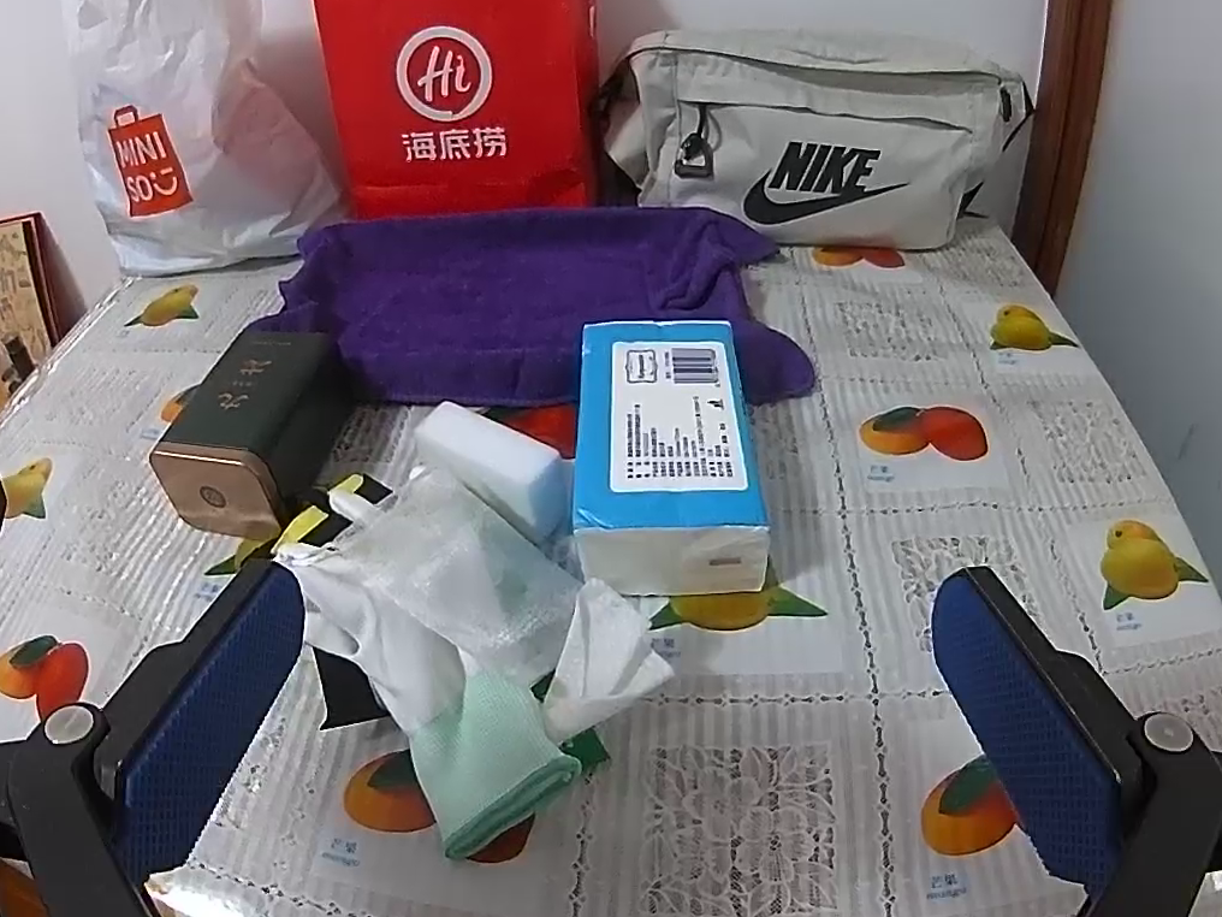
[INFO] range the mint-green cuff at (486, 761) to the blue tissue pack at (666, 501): 141 mm
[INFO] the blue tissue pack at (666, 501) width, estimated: 87 mm
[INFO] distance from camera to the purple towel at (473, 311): 565 mm
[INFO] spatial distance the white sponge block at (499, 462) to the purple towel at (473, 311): 223 mm
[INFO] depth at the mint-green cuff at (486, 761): 263 mm
